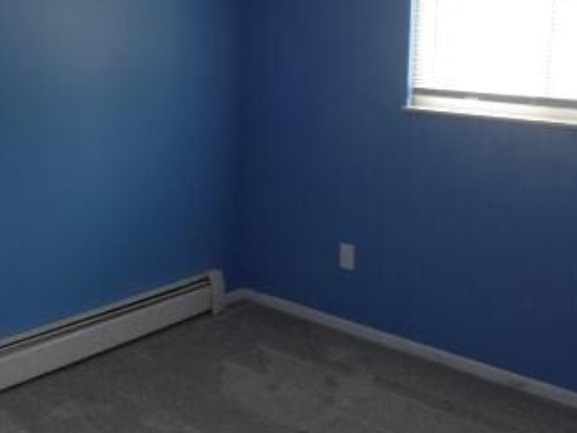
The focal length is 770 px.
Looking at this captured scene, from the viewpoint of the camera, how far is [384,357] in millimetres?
3551

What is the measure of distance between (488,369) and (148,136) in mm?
1801

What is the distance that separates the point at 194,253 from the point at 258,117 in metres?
0.76

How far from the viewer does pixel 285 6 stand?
12.1ft

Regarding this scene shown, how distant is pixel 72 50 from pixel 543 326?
222 centimetres

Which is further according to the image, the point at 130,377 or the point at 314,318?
the point at 314,318

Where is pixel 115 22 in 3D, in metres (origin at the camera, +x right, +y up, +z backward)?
(-0.75, 0.84, -3.25)

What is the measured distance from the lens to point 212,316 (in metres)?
3.90

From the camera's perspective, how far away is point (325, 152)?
146 inches

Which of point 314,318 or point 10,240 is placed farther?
point 314,318

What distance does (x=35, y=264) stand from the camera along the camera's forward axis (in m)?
3.19

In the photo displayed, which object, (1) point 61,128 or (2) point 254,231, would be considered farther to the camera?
(2) point 254,231

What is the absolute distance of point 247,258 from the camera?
4134 millimetres

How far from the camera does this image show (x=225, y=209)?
13.2 ft

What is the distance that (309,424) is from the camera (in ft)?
9.74

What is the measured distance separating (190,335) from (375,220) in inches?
40.1

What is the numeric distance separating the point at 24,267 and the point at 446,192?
70.8 inches

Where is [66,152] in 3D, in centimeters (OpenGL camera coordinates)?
(-94, 27, -320)

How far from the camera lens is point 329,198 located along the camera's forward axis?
3.74 metres

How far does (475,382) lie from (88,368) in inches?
63.8

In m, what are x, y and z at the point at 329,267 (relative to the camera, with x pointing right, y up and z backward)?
(0.20, -0.24, -3.82)
